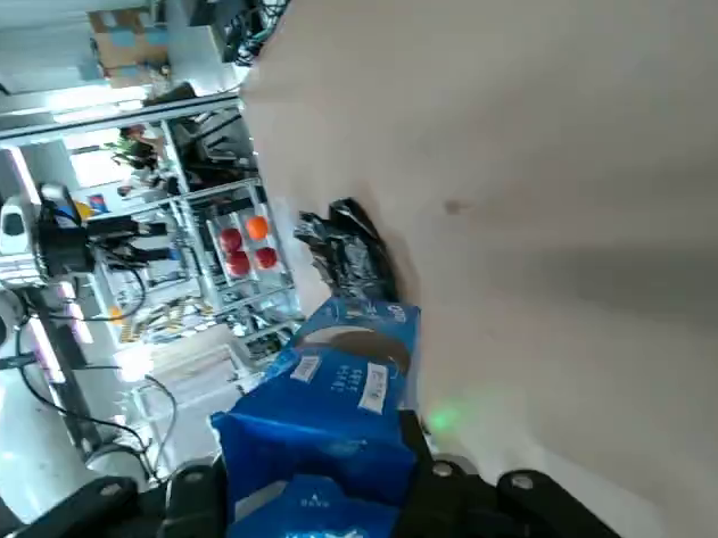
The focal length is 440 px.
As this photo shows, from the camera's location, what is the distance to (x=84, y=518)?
9.2 centimetres

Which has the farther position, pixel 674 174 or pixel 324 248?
pixel 324 248

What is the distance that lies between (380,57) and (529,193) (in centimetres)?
35.7

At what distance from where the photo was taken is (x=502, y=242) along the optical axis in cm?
60.0

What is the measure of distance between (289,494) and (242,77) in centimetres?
147.7

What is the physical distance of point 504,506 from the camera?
0.097m

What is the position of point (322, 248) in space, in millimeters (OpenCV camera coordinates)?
(-92, -51, 1112)

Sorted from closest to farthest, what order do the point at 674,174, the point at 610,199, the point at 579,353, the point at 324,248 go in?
the point at 674,174, the point at 610,199, the point at 579,353, the point at 324,248

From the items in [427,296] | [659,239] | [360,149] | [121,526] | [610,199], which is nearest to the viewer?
[121,526]

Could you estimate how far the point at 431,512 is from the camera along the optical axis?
0.087 meters

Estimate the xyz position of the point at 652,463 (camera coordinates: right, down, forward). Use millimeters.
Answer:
(334, 222, 495)

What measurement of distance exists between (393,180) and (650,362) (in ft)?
1.606

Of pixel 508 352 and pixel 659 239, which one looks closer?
pixel 659 239

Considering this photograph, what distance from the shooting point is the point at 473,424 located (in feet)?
2.672

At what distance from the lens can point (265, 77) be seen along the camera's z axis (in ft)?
3.969

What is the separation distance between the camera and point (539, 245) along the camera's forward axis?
543 mm

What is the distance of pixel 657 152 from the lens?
1.284 ft

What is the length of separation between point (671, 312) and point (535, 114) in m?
0.250

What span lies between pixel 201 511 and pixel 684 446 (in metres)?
0.539

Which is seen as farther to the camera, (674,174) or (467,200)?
(467,200)

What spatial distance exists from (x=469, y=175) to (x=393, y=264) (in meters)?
0.314

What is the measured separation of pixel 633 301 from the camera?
0.456 meters

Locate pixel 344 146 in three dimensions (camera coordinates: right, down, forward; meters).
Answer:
(-0.031, -0.258, 0.927)
